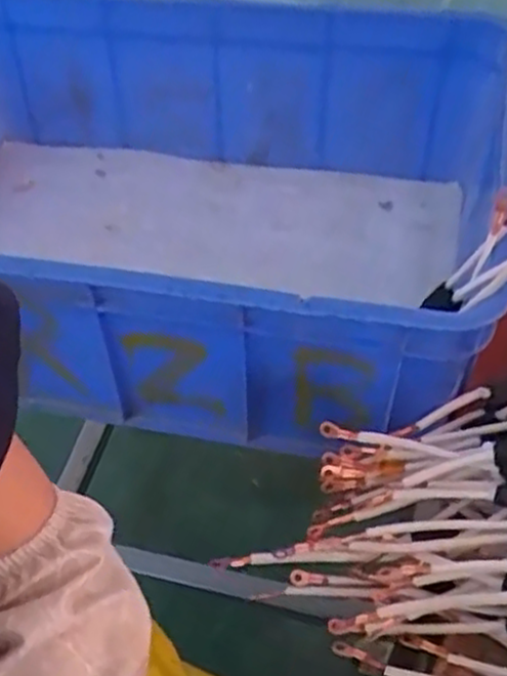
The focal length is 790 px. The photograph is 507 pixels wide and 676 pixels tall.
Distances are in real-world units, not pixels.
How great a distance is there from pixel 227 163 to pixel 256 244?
0.117 m

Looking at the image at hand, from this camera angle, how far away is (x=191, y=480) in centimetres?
165.2

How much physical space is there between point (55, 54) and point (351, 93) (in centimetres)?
34.8

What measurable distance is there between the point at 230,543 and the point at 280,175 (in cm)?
94.0

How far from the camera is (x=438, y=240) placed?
88.5cm

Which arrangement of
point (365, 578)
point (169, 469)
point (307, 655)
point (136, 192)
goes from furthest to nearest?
point (169, 469)
point (307, 655)
point (136, 192)
point (365, 578)

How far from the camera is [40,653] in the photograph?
0.333 metres

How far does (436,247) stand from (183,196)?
29.4 centimetres

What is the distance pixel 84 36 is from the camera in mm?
926

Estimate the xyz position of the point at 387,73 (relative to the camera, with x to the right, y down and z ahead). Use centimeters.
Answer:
(13.2, -26.1, 84.0)

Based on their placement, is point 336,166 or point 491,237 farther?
point 336,166

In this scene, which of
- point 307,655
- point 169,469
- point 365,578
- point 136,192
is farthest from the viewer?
point 169,469

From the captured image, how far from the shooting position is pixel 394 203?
0.919 metres

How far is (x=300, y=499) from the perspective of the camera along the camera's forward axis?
1534 mm

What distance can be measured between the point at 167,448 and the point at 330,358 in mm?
1079

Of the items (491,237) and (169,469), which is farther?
(169,469)

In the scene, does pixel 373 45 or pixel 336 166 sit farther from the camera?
pixel 336 166

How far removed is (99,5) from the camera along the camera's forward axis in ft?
2.944

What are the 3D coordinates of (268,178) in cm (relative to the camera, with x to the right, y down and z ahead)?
(1.7, -18.6, 96.9)

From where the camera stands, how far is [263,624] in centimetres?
127.6

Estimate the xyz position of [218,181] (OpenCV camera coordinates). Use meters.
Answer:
(-0.043, -0.181, 0.959)

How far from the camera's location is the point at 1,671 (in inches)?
12.87

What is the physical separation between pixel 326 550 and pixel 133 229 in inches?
18.84
